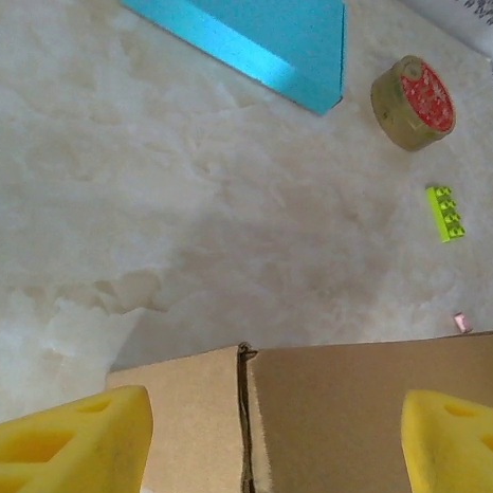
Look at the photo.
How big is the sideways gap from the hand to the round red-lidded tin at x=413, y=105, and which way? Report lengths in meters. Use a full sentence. Measured left/right from the fingertips, the round red-lidded tin at x=413, y=105 sits 0.142 meters right.
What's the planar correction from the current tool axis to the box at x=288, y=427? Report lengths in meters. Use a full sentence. Aligning the claw with the box at x=288, y=427 in the end effector's frame takes 0.003 meters right and 0.023 meters down.
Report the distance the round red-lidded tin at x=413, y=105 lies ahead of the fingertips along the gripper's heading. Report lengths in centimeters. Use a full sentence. Counting only the direction the gripper points, the round red-lidded tin at x=413, y=105 is ahead of the jaw tips by 39.0 centimeters.
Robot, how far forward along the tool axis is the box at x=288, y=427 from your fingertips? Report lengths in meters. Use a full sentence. Along the tool axis, the box at x=288, y=427 sits beyond the tool tip by 0.015 meters.
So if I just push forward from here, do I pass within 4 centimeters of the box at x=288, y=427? yep
